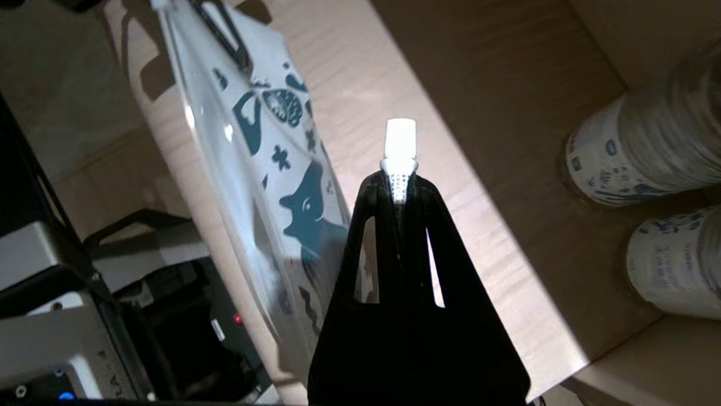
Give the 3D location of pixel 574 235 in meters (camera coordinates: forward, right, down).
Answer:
(0.296, 0.164, 0.025)

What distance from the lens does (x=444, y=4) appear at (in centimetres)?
32.7

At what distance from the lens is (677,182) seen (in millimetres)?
212

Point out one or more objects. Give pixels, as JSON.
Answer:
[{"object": "toothbrush", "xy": [399, 142]}]

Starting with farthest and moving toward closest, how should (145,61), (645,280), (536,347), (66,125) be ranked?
(66,125) → (145,61) → (536,347) → (645,280)

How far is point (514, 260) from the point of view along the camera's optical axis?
11.50 inches

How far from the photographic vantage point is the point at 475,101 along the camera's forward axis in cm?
31.3

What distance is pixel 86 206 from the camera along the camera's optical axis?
3.644 ft

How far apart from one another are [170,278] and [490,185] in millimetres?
758

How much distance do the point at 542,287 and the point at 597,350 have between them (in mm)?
59

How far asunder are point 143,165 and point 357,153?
103.2 centimetres

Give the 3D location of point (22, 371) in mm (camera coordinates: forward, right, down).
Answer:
(305, -264, 131)

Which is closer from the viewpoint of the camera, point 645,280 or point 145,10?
point 645,280

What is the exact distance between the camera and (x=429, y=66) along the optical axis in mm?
317

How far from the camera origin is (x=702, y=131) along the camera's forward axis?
182mm

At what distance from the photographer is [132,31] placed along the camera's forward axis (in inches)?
12.53

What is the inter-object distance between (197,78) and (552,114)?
0.270m

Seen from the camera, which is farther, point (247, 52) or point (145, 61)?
point (145, 61)
